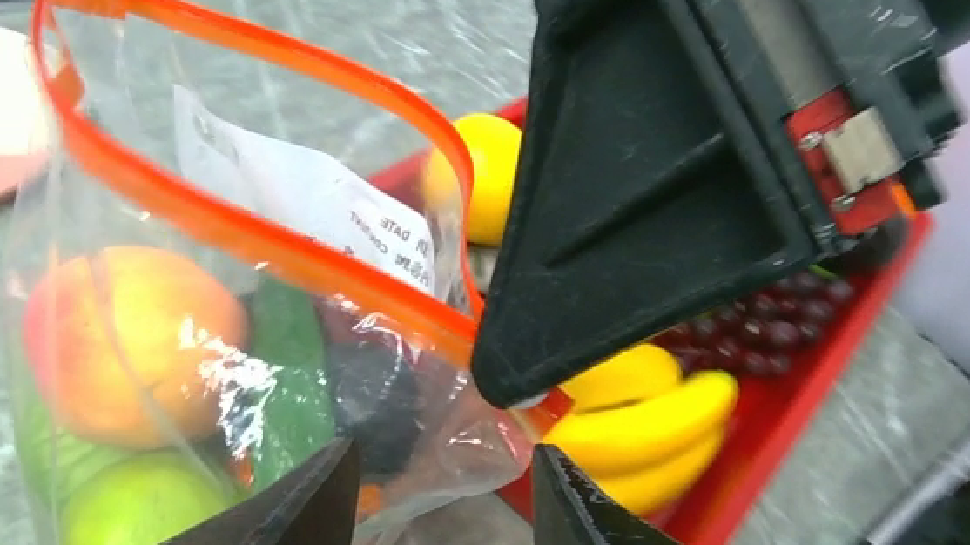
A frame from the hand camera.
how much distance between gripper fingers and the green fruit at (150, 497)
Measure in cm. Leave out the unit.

12.5

